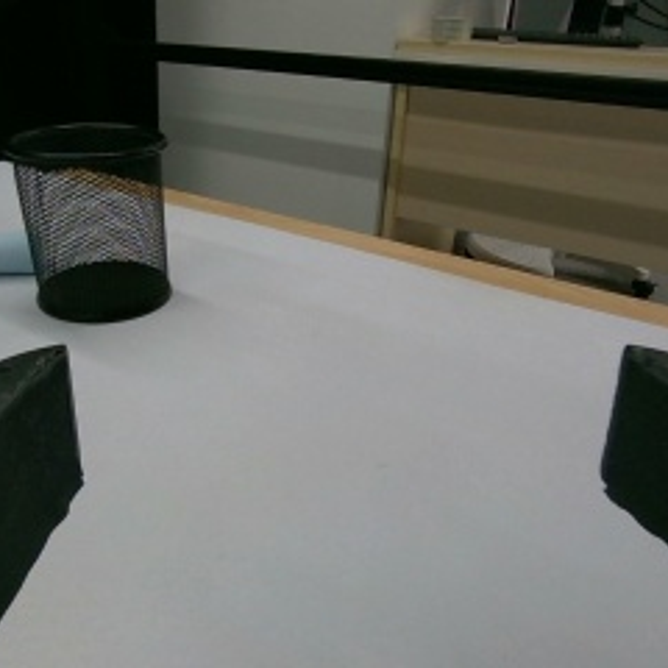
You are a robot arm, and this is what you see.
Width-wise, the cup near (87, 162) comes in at 8 centimetres.
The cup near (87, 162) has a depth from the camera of 31 centimetres.
